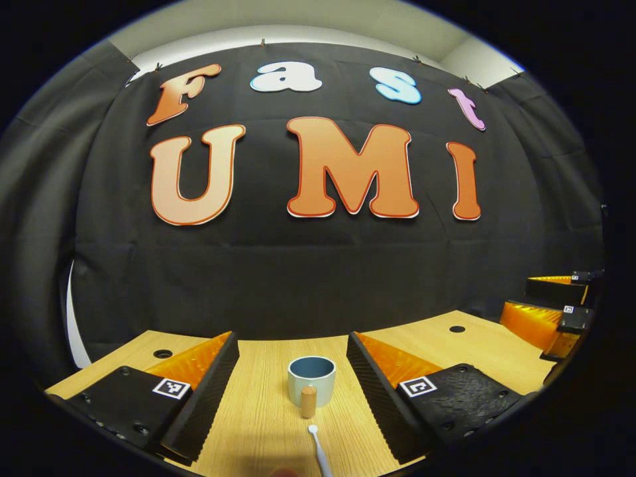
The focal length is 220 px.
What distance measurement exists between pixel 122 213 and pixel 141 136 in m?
0.325

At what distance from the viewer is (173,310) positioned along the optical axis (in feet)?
1.630

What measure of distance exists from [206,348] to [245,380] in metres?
0.440

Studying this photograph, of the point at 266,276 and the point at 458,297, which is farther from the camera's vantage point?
the point at 458,297

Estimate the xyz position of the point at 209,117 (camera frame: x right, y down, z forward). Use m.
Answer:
(-0.321, -0.439, 0.499)

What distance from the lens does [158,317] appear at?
19.19 inches

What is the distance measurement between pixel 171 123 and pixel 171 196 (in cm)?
31.1

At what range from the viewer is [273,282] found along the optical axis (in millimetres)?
539

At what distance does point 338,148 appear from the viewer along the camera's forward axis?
1.801 ft

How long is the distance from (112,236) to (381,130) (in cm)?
96.6

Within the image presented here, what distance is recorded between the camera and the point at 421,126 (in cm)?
60.8

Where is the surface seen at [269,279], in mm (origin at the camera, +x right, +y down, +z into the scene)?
(-126, 124, 537)

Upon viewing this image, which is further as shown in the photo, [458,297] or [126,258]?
[458,297]

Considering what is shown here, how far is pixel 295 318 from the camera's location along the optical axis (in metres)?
0.554

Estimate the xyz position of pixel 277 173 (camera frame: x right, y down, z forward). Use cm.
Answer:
(-10.2, -19.7, 53.0)

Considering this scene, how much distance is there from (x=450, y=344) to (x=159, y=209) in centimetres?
99.5

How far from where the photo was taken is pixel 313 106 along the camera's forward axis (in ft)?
1.807

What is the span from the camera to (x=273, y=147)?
53.0 cm

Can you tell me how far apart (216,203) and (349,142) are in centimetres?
42.5

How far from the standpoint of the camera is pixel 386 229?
1.925 feet
